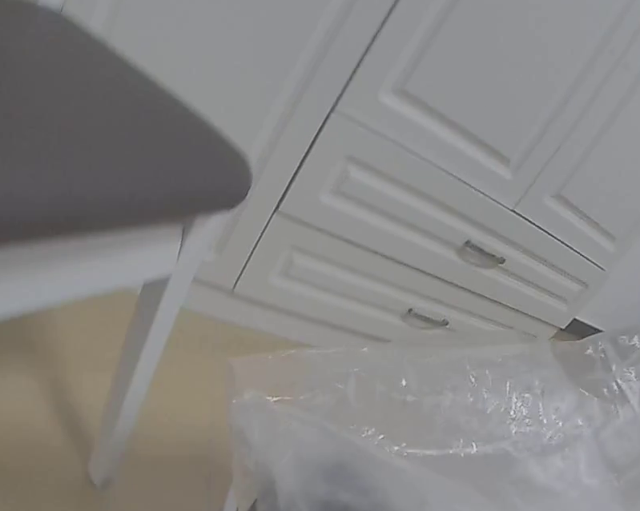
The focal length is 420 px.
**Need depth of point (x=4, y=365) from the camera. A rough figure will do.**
19 in

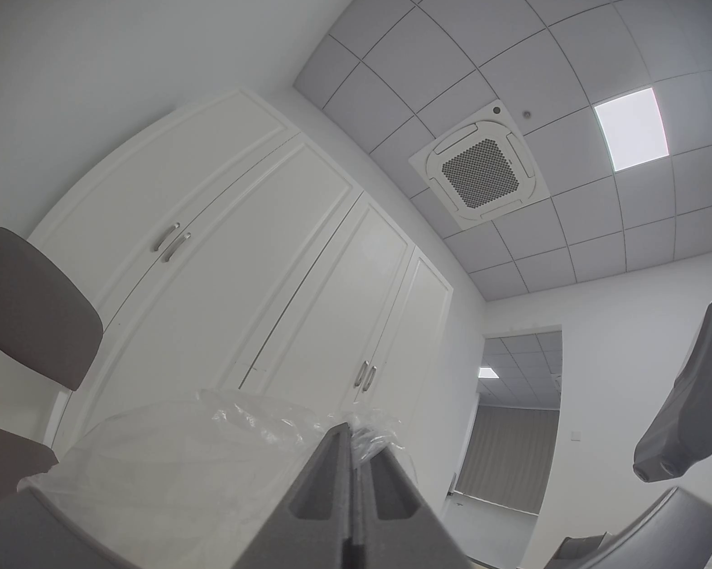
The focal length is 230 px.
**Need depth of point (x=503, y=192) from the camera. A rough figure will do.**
70 in

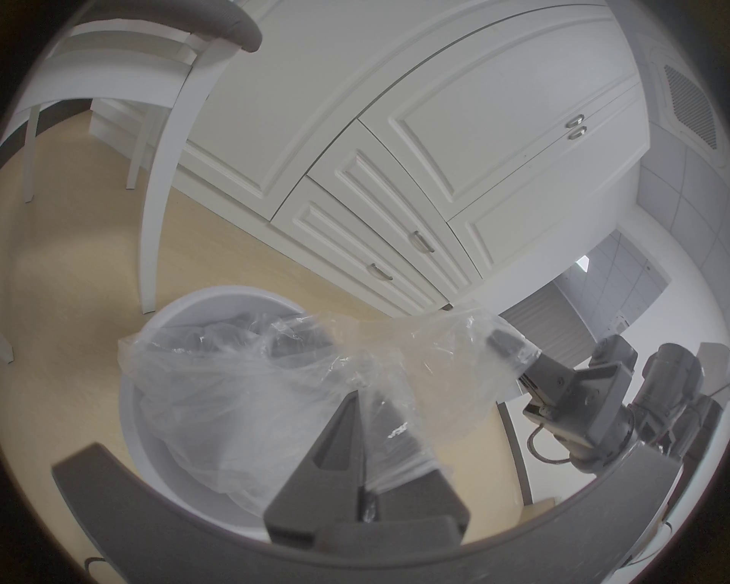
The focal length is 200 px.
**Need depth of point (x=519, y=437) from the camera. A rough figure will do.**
51 in

